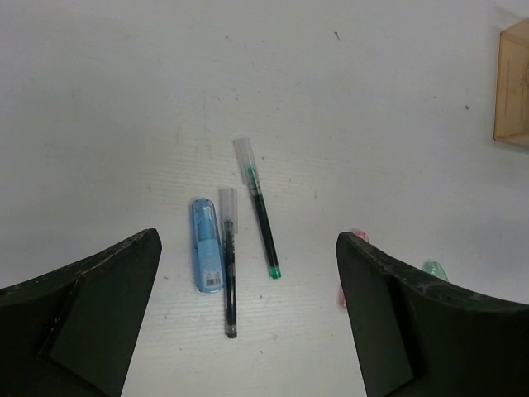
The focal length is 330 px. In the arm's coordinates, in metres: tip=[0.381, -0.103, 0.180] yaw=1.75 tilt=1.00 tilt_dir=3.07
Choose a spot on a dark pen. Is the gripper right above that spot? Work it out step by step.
Dark pen: pixel (228, 194)
Where the gripper would land: (190, 230)
Offset right in the image ≈ 0.036 m
Offset up in the image ≈ 0.034 m
Image right, in the arm's axes = (cos(yaw), sin(yaw)) = (cos(1.75), sin(1.75)) = (-0.178, 0.984)
Image up, in the arm's axes = (-sin(yaw), cos(yaw)) = (-0.984, -0.178)
Move = offset right * image right + offset up * image up = 0.036 * (-0.178, 0.984) + 0.034 * (-0.984, -0.178) = (-0.040, 0.029) m
Target = tip + move = (0.381, -0.103) + (-0.040, 0.029) = (0.341, -0.074) m
Distance to move = sqrt((-0.040)^2 + 0.029^2) = 0.049 m
Lined up (within 0.02 m)? 0.049 >= 0.02, so no
